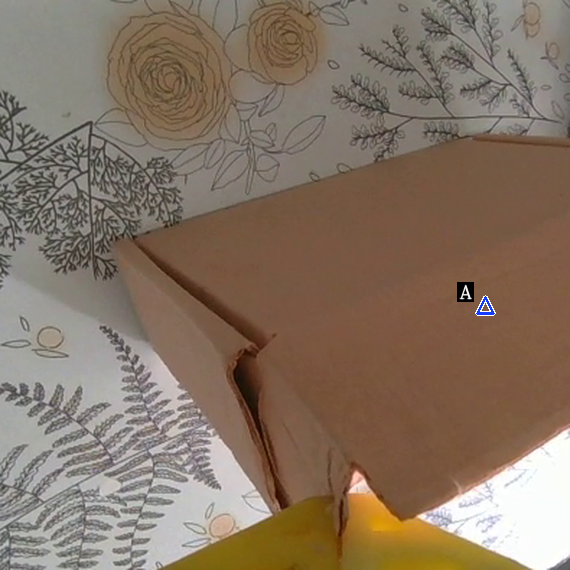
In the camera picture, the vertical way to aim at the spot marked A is up.
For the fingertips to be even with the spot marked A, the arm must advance 34 mm.
